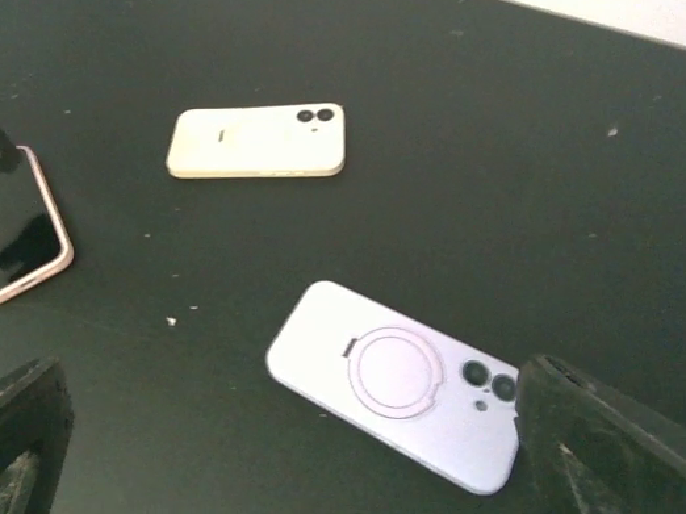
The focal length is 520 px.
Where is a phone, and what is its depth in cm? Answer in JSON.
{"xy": [434, 397], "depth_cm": 30.1}
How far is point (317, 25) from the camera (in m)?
0.554
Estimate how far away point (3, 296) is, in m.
0.383
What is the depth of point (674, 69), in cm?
45.6
